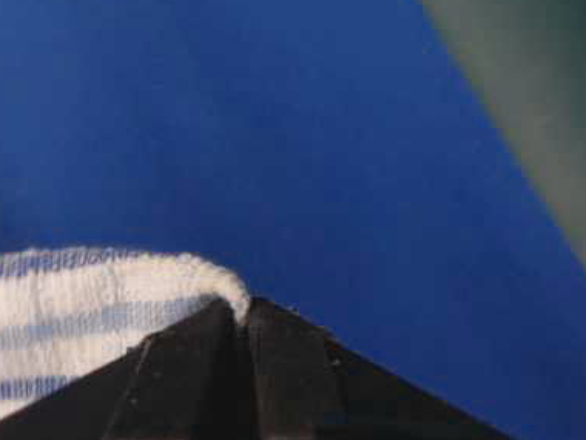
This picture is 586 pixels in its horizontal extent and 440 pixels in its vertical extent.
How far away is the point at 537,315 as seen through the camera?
0.340m

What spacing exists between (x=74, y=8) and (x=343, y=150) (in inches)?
4.60

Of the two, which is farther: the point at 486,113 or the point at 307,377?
the point at 486,113

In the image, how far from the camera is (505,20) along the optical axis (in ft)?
1.300

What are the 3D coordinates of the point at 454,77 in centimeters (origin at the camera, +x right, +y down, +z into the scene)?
(6.0, -5.3, 38.5)

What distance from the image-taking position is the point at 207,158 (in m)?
0.358

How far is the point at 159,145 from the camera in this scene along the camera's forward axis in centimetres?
35.8

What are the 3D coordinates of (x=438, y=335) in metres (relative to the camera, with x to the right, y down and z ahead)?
(0.048, 0.038, 0.333)

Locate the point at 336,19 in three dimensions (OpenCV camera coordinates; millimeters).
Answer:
(17, -77, 393)

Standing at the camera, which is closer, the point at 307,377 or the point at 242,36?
the point at 307,377

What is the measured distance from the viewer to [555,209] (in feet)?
1.180

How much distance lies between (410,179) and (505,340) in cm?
6.7

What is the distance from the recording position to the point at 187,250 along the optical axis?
1.111 ft

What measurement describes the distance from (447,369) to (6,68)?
192mm

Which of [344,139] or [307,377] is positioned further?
[344,139]

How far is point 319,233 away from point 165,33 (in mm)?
101

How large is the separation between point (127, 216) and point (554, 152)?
0.510 feet

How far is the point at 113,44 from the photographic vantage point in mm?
378

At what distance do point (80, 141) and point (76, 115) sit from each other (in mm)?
11

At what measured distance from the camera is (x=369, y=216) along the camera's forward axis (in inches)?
13.88

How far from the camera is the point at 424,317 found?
33.6cm
